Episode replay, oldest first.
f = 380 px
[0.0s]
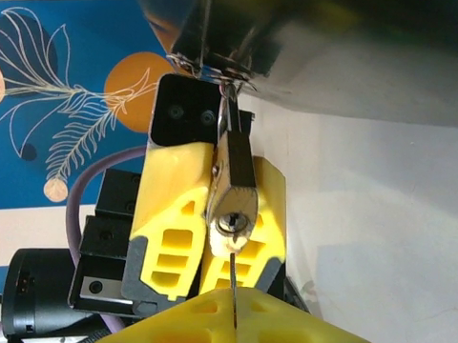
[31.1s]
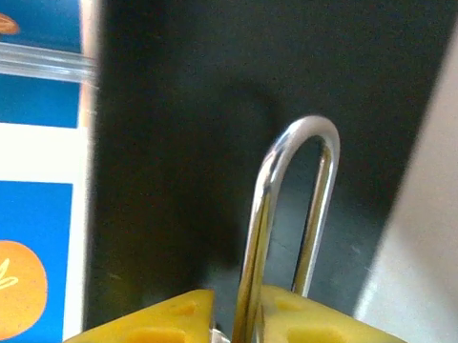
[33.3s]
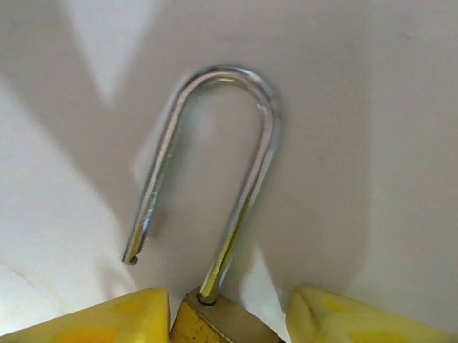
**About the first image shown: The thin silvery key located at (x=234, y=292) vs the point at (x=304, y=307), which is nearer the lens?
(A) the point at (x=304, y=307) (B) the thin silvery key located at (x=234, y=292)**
(B)

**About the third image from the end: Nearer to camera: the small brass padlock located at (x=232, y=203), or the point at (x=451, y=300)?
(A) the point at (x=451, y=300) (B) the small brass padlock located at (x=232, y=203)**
(B)

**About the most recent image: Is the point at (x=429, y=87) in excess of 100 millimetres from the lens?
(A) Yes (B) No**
(B)

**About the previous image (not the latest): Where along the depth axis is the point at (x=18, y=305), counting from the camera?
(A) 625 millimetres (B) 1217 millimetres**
(A)

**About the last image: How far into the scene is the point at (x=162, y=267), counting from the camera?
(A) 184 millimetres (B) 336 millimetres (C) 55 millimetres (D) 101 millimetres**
(D)

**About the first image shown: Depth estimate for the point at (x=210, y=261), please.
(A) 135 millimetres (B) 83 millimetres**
(A)

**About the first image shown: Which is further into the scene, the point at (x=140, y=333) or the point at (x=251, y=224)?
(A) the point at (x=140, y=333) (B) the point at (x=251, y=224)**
(B)

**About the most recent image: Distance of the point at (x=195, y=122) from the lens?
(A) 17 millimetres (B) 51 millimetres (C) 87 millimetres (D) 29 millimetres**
(C)

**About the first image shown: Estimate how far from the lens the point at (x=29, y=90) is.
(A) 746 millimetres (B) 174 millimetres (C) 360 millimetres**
(A)

